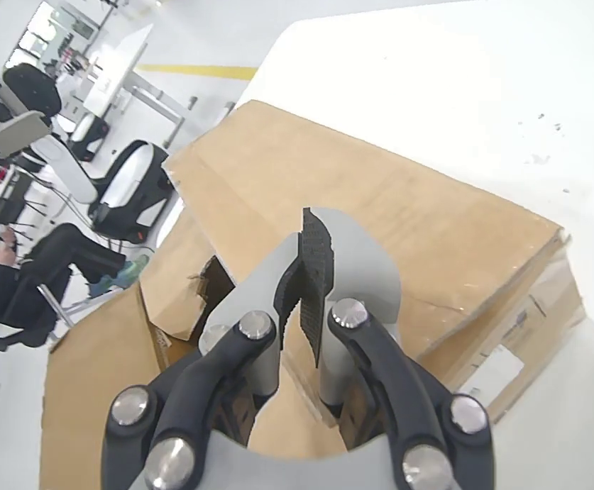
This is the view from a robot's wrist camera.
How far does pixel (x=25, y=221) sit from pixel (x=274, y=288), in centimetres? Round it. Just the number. 520
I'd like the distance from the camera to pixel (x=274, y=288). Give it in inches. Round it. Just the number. 4
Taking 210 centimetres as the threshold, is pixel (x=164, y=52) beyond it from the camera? Yes
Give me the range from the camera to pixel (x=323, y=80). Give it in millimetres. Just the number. 556
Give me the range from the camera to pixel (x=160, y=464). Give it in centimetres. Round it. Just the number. 6
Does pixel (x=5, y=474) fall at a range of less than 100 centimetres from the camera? No
